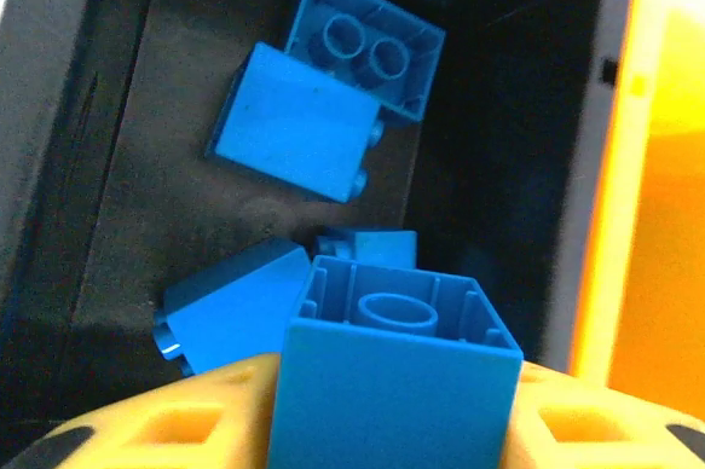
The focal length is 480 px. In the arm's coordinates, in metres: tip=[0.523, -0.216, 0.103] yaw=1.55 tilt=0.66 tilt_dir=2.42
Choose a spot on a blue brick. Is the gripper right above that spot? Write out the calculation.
Blue brick: pixel (400, 359)
Spot straight below the gripper: (377, 378)
Gap right in the picture ≈ -0.011 m (measured in the arm's xy plane; from this camera angle, the point appears right of the landing spot)
Gap up in the picture ≈ 0.014 m
Picture right, in the arm's axes = (cos(yaw), sin(yaw)) = (cos(1.55), sin(1.55)) = (0.021, 1.000)
Picture up, in the arm's axes = (-sin(yaw), cos(yaw)) = (-1.000, 0.021)
Move = gap right × picture right + gap up × picture up = -0.011 × (0.021, 1.000) + 0.014 × (-1.000, 0.021) = (-0.014, -0.011) m
New position = tip + move = (0.523, -0.216) + (-0.014, -0.011) = (0.509, -0.227) m
Distance to move = √((-0.014)² + (-0.011)²) = 0.018 m
Lined up (within 0.02 m)? 0.018 < 0.02, so yes
